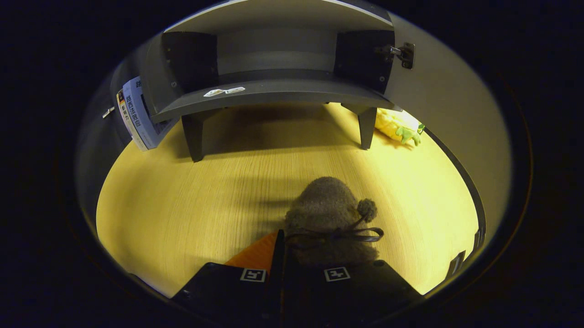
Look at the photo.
> Say which is more distant from the camera: pixel (246, 84) or pixel (292, 162).
Pixel (292, 162).
> Say which is more distant from the camera: pixel (258, 84) or pixel (258, 255).
Pixel (258, 84).
> Say which is more distant from the camera: pixel (198, 215) or pixel (402, 170).
Pixel (402, 170).
> Depth to pixel (313, 93), please. Report lengths in centimeters.
About 15.7 cm.
